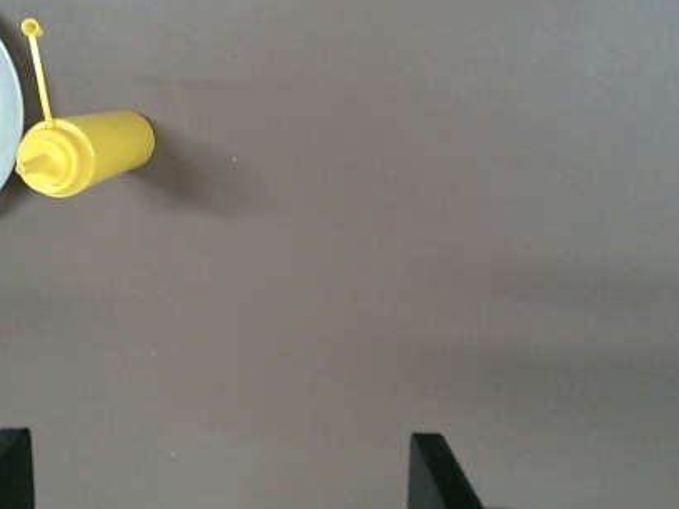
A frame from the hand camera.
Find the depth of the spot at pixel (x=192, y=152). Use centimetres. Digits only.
50.4
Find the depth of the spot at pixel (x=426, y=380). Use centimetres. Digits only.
55.9
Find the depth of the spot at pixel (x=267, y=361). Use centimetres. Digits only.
55.3
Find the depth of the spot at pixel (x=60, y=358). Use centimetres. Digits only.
55.1
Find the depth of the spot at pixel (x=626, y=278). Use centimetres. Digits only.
53.8
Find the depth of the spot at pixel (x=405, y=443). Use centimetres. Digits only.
57.4
